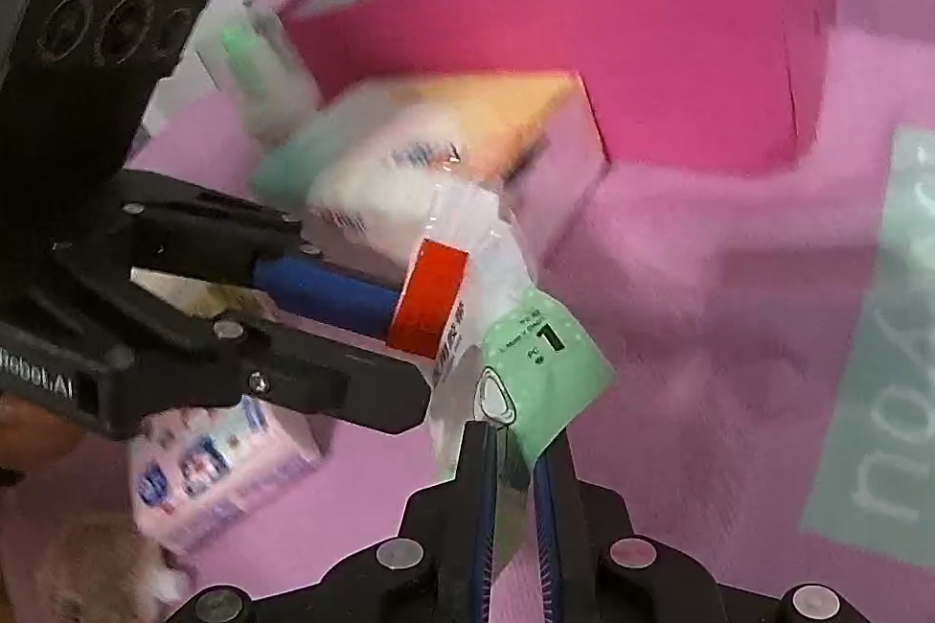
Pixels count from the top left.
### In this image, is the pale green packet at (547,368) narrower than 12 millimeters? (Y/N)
N

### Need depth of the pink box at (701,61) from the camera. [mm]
Close to 187 millimeters.

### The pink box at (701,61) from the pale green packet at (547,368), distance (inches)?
Estimated: 5.3 inches.

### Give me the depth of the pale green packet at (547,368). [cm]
10.7 centimeters or so.

